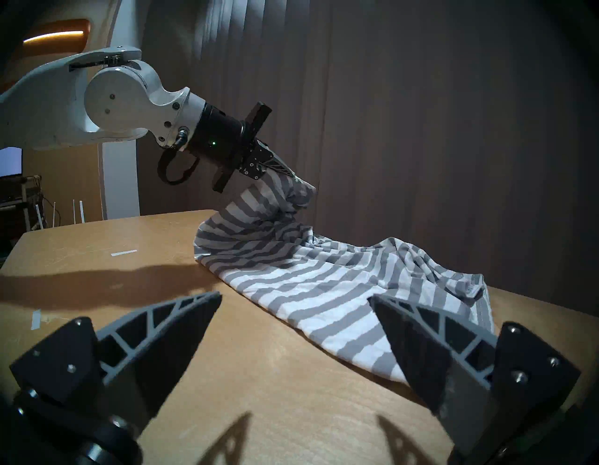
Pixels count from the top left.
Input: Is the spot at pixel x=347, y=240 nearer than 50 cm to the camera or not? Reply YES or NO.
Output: NO.
